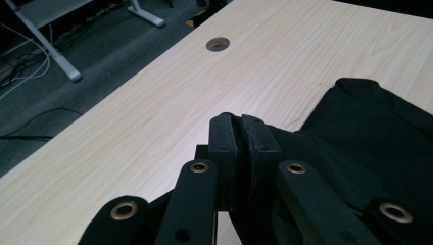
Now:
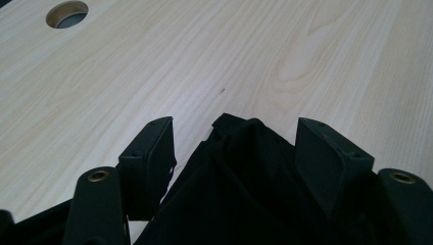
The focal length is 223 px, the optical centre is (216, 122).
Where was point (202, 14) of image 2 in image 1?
[301, 44]
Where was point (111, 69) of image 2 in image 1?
[251, 72]
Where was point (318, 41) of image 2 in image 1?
[378, 58]
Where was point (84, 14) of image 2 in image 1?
[224, 44]
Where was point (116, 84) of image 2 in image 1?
[256, 79]
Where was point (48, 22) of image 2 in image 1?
[207, 48]
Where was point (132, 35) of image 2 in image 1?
[259, 55]
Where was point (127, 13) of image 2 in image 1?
[253, 43]
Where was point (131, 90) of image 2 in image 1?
[265, 82]
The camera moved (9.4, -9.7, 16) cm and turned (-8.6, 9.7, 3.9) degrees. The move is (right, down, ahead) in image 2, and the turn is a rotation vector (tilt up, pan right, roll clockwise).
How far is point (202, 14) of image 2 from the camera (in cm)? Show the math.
In image 1: (301, 44)
Lens distortion: small
With the camera's turn undone = (301, 44) rotated by (8.6, -9.7, -3.9) degrees = (258, 4)
Shift in x = 258 − 202 = 56 px
Pixels from centre = 258 − 216 = 42 px
Depth = (focal length × move right − pixels from centre × move ahead) ÷ shift = (223 × 9.4 − 42 × 16) ÷ 56 = (2096.2 − 672) ÷ 56 = 1424.2 ÷ 56 = 25.4 cm
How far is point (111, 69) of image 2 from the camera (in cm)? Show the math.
In image 1: (251, 72)
Lens distortion: small
With the camera's turn undone = (251, 72) rotated by (8.6, -9.7, -3.9) degrees = (209, 35)
Shift in x = 209 − 111 = 98 px
Pixels from centre = 209 − 216 = -7 px
Depth = (focal length × move right − pixels from centre × move ahead) ÷ shift = (223 × 9.4 − (-7) × 16) ÷ 98 = (2096.2 − (-112)) ÷ 98 = 2208.2 ÷ 98 = 22.5 cm
